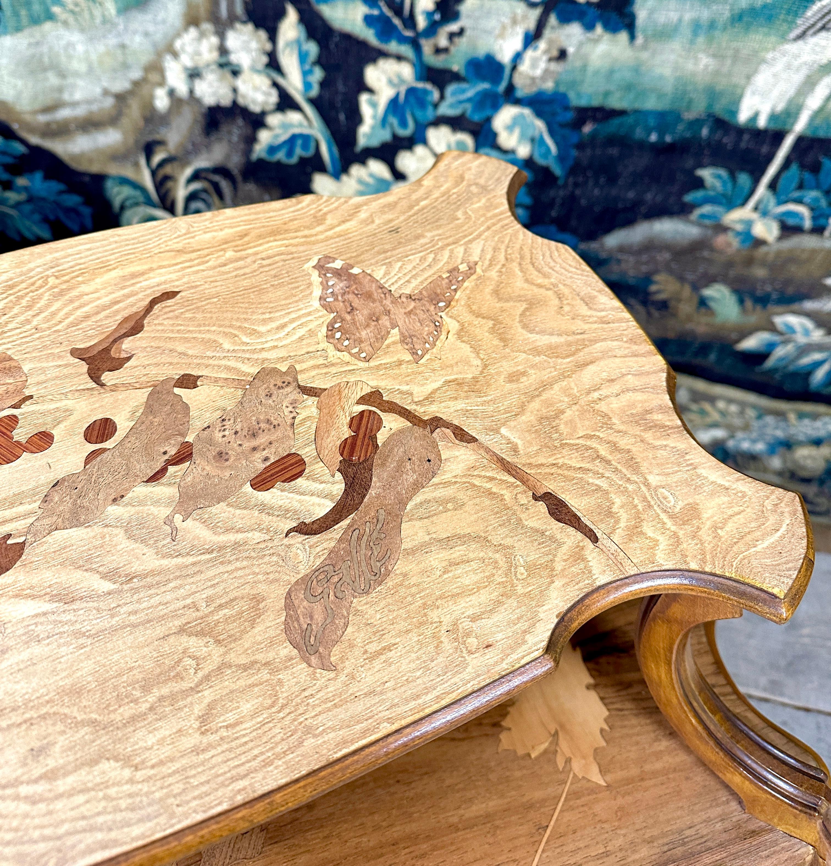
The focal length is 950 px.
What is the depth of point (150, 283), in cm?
54.8
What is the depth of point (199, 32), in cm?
74.6
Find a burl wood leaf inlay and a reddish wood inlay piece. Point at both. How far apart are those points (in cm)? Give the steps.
Burl wood leaf inlay: at (361, 548), depth ≈ 44.1 cm
Reddish wood inlay piece: at (114, 342), depth ≈ 51.8 cm
Gap across the image ≈ 17.3 cm
Depth gap = 51.8 − 44.1 = 7.7 cm
Distance = √(gap across the image² + depth gap²) = √(17.3² + 7.7²) = 18.9 cm
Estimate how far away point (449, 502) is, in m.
0.456
